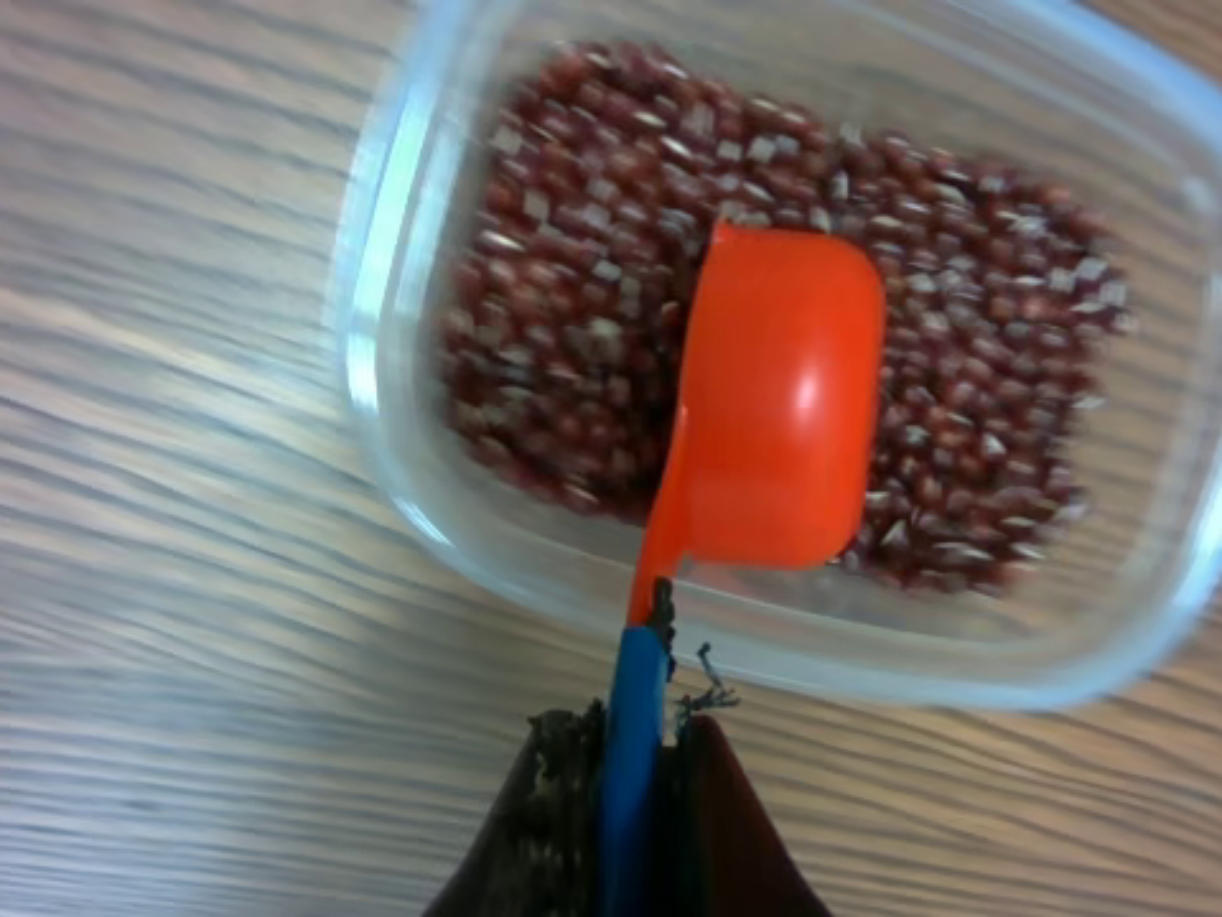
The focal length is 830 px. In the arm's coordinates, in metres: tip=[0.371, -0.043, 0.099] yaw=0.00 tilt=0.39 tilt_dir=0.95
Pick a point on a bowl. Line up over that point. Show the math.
Bowl: at (1014, 77)
Spot straight below the gripper: (653, 758)
Offset right in the picture ≈ 0.118 m
Offset up in the picture ≈ 0.119 m
Picture right, in the arm's axes = (cos(yaw), sin(yaw)) = (cos(0.00), sin(0.00)) = (1.000, 0.000)
Picture up, in the arm's axes = (-sin(yaw), cos(yaw)) = (0.000, 1.000)
Move = offset right * picture right + offset up * picture up = 0.118 * (1.000, 0.000) + 0.119 * (0.000, 1.000) = (0.118, 0.119) m
Target = tip + move = (0.371, -0.043) + (0.118, 0.119) = (0.489, 0.076) m
Length of the move = sqrt(0.118^2 + 0.119^2) = 0.168 m
Lined up before moving (within 0.02 m)? 0.168 >= 0.02, so no
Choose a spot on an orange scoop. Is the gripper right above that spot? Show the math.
Orange scoop: at (782, 314)
Spot straight below the gripper: (653, 758)
Offset right in the picture ≈ 0.033 m
Offset up in the picture ≈ 0.054 m
Picture right, in the arm's axes = (cos(yaw), sin(yaw)) = (cos(0.00), sin(0.00)) = (1.000, 0.000)
Picture up, in the arm's axes = (-sin(yaw), cos(yaw)) = (0.000, 1.000)
Move = offset right * picture right + offset up * picture up = 0.033 * (1.000, 0.000) + 0.054 * (0.000, 1.000) = (0.033, 0.054) m
Target = tip + move = (0.371, -0.043) + (0.033, 0.054) = (0.404, 0.011) m
Length of the move = sqrt(0.033^2 + 0.054^2) = 0.063 m
Lined up (within 0.02 m)? 0.063 >= 0.02, so no
